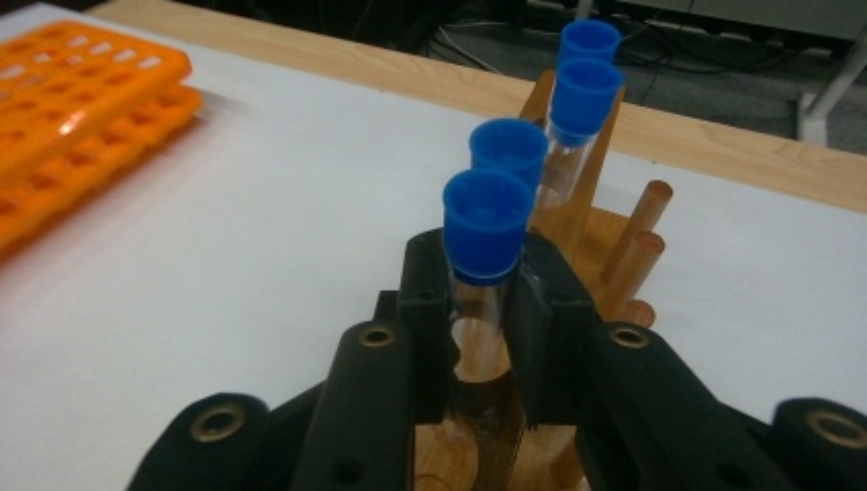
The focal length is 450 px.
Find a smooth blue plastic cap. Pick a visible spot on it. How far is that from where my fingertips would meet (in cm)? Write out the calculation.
Where the fingertips would meet: at (467, 270), depth ≈ 11.2 cm
Smooth blue plastic cap: at (508, 140), depth ≈ 7.9 cm
Forward = object depth − fingertip depth = 7.9 − 11.2 = -3.3 cm
Right of the fingertips ≈ 0.5 cm
Down from the fingertips ≈ -2.5 cm
Distance = √(forward² + right² + down²) = √((-3.3)² + 0.5² + (-2.5)²) = 4.2 cm
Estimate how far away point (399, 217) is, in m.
0.254
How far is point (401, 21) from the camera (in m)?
1.501
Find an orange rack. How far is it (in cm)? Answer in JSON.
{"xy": [97, 101], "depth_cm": 24.7}
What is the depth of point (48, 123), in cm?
23.9
